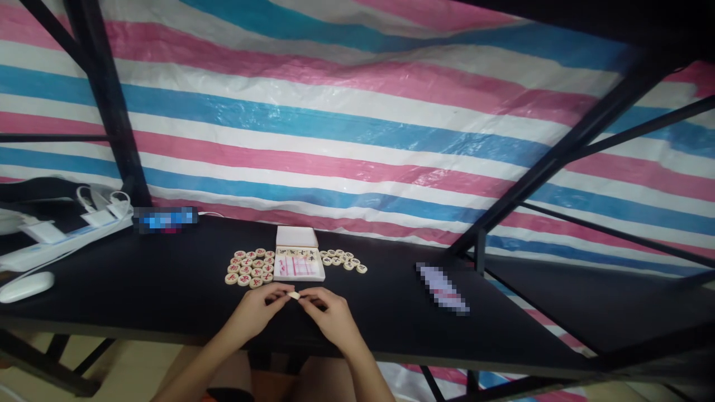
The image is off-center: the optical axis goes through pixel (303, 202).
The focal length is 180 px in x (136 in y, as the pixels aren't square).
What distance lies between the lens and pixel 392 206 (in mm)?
561

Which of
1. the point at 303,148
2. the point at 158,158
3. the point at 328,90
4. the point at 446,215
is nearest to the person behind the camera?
the point at 328,90

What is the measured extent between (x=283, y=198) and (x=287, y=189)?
0.047 meters

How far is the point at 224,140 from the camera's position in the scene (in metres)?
0.435

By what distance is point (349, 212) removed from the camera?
58.9 cm

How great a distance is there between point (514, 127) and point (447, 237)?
47.8cm

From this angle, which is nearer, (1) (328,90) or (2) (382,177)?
(1) (328,90)

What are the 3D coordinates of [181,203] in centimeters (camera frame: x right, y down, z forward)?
(-40.6, 0.5, 59.0)

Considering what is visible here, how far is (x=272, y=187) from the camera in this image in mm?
544

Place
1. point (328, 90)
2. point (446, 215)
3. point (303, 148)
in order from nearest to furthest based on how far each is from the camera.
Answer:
1. point (328, 90)
2. point (303, 148)
3. point (446, 215)

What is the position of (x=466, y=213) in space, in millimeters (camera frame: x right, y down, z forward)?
(532, 50, 581)

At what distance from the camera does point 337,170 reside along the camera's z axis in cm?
49.3

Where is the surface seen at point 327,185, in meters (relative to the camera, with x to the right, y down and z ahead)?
(0.072, -0.063, 0.527)

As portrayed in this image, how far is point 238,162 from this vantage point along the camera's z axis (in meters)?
0.464

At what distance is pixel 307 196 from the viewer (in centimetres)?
55.4

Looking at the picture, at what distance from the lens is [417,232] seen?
66.7cm

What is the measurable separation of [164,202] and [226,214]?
20.0 cm

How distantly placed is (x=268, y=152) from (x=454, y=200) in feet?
1.877

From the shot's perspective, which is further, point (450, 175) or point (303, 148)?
point (450, 175)

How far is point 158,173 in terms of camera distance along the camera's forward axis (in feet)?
1.747

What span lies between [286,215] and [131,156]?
49.9 cm

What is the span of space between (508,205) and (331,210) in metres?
0.552

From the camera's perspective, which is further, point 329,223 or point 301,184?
point 329,223
